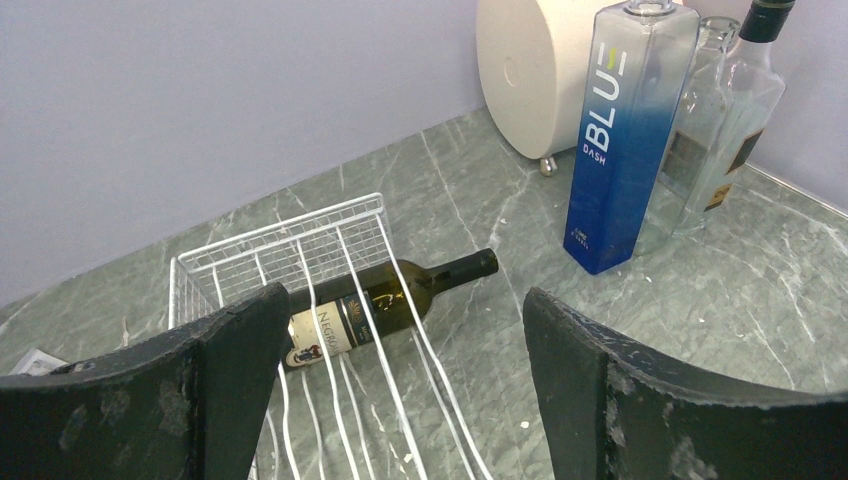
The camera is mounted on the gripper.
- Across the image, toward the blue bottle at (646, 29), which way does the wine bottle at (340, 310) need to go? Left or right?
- right
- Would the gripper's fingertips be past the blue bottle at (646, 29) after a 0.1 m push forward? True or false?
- false
